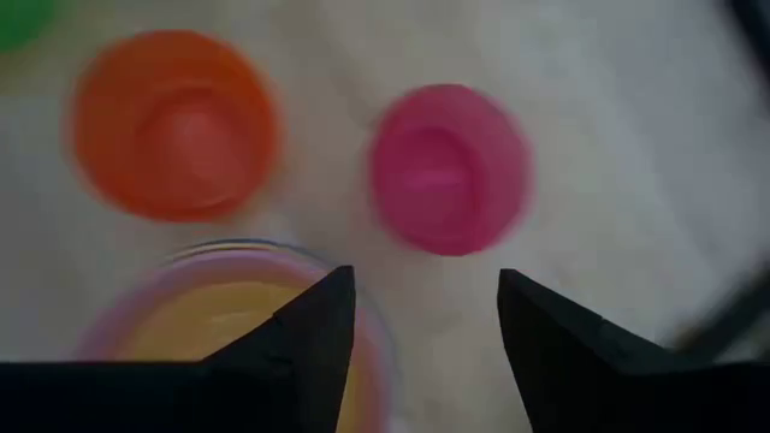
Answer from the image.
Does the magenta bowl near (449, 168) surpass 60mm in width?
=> yes
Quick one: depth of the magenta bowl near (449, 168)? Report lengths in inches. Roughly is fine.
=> Estimated at 12in.
